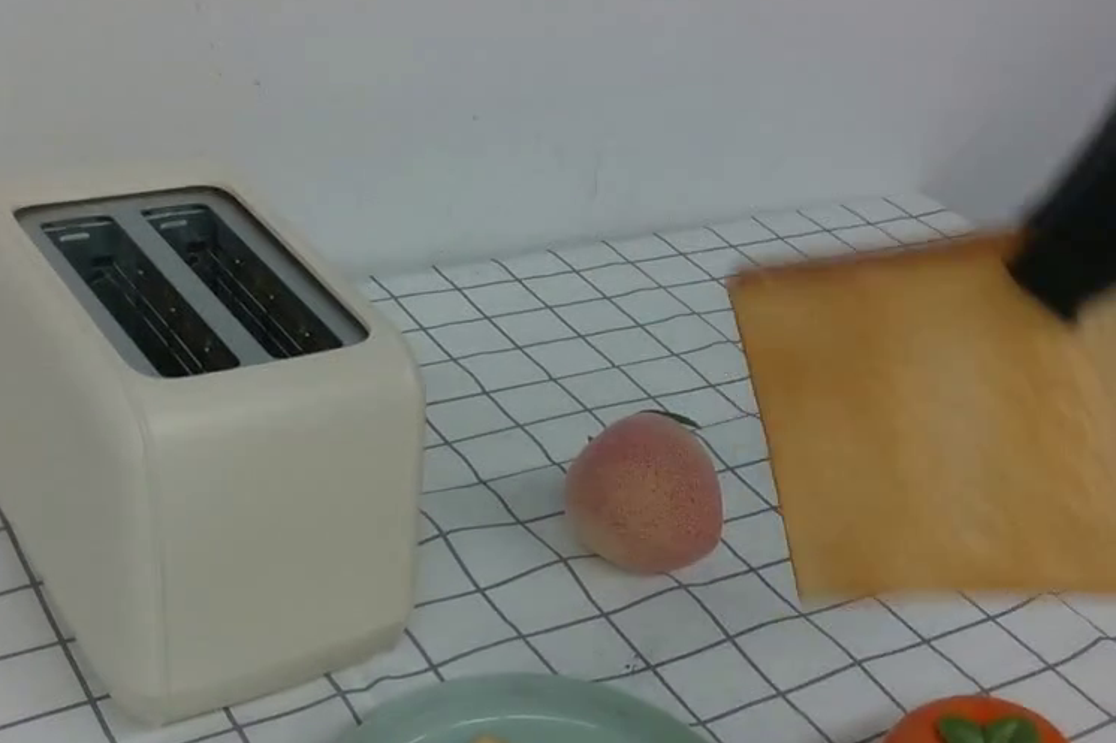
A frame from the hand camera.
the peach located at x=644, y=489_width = 7.5 cm
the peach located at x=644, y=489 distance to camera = 64.0 cm
